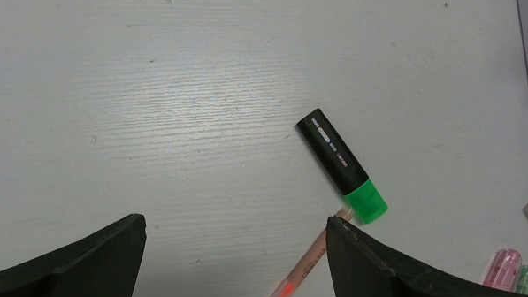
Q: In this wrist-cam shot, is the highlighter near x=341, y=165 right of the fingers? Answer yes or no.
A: Yes
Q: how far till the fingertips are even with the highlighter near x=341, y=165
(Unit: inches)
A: 4.4 inches
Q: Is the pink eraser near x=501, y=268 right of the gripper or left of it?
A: Right
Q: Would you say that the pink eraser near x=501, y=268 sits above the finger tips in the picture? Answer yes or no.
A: No
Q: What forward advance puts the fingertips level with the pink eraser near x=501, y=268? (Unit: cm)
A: 6.5 centimetres
